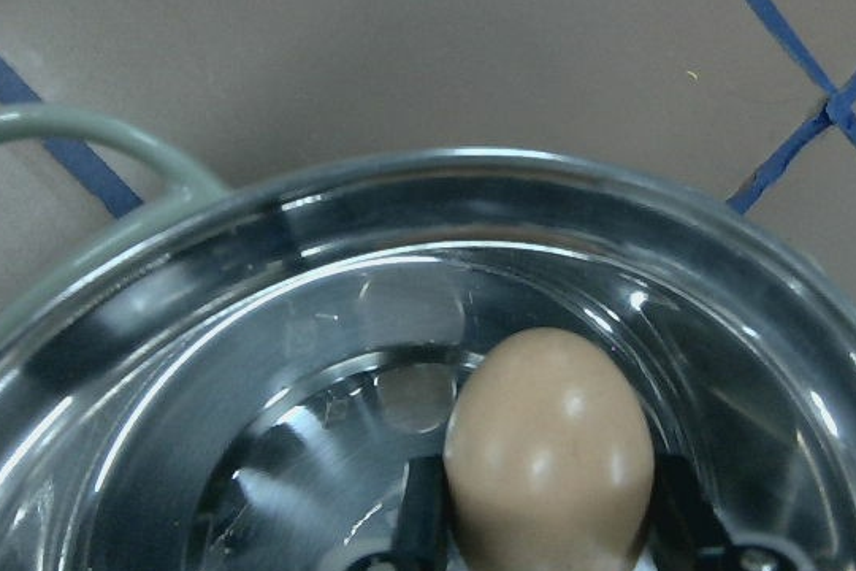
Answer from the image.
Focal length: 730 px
1. I want to touch the pot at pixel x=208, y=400. How should I move, in my own frame in m? Digits only. Use signs: + is right and up and forward.
-0.088, 0.010, 0.039
2. Looking at this photo, what's the depth of the egg in m? Digits only.
0.142
3. In camera terms, does the TCP go up or down to point at the egg?
up
